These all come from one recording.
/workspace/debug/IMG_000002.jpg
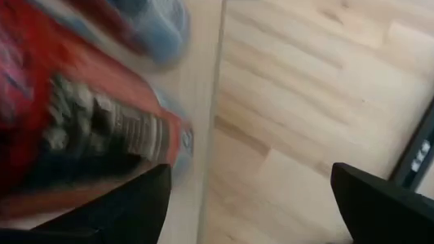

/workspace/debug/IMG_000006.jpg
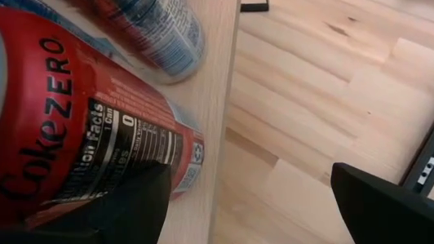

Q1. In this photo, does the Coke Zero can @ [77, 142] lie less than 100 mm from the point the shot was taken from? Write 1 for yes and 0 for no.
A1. 1

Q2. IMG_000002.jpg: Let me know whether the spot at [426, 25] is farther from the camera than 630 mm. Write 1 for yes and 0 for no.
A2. 0

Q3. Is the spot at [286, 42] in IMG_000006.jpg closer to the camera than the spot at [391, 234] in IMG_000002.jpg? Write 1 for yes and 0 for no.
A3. 0

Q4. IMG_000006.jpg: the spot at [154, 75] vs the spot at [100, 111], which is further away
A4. The spot at [154, 75]

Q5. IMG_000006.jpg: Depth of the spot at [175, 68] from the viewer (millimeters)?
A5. 165 mm

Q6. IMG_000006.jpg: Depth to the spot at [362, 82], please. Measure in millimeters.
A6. 288 mm

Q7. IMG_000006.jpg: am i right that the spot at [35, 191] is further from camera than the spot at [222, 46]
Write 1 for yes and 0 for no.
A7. 0

